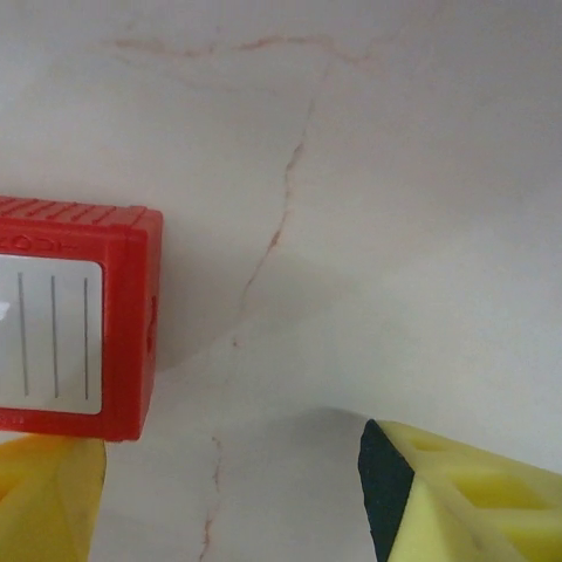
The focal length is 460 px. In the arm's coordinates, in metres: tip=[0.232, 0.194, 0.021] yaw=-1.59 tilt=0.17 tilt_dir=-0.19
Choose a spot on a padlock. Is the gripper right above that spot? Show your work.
Padlock: pixel (8, 310)
Going straight down, the gripper lands at: (233, 421)
Offset right in the image ≈ -0.037 m
Offset up in the image ≈ 0.033 m
Image right, in the arm's axes = (cos(yaw), sin(yaw)) = (cos(-1.59), sin(-1.59)) = (-0.019, -1.000)
Image up, in the arm's axes = (-sin(yaw), cos(yaw)) = (1.000, -0.019)
Move = offset right × image right + offset up × image up = -0.037 × (-0.019, -1.000) + 0.033 × (1.000, -0.019) = (0.034, 0.036) m
New position = tip + move = (0.232, 0.194) + (0.034, 0.036) = (0.266, 0.230) m
Distance to move = √(0.034² + 0.036²) = 0.050 m
Lined up (within 0.02 m)? 0.050 ≥ 0.02, so no
